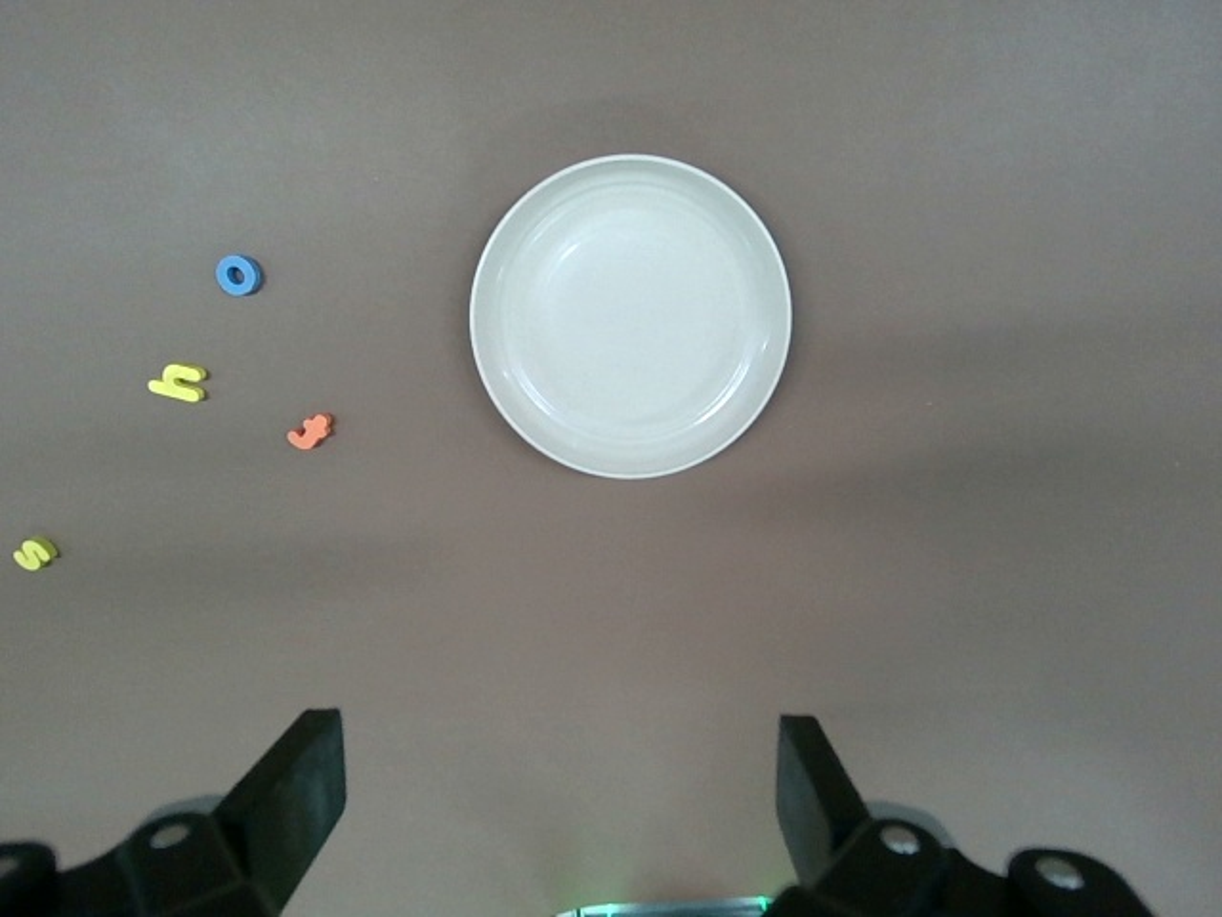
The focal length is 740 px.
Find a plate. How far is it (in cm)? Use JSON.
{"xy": [631, 295], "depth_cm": 46.9}
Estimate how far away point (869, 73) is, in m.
0.429
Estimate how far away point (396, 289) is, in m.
0.474
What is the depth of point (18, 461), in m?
0.517
